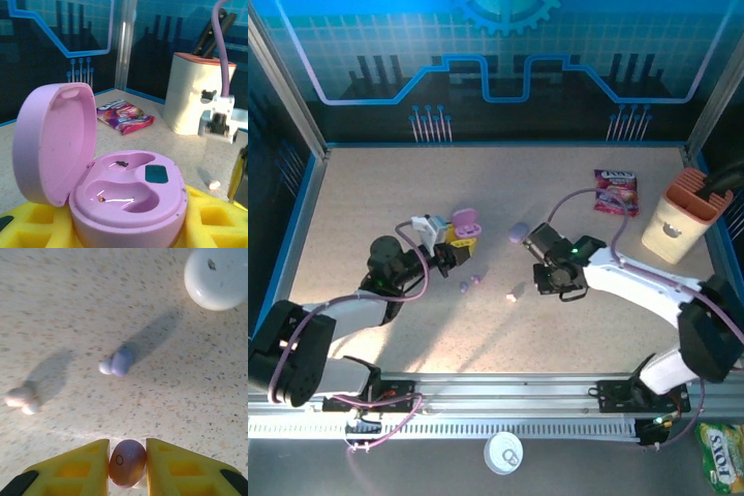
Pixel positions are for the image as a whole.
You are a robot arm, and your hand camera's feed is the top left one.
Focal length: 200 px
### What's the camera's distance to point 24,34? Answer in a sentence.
Point 24,34 sits about 51.0 cm away.

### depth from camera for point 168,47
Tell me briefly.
Roughly 75.2 cm from the viewpoint.

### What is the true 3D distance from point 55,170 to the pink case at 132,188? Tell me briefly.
~2.7 cm

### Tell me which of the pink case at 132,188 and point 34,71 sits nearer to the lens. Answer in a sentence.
That's the pink case at 132,188.

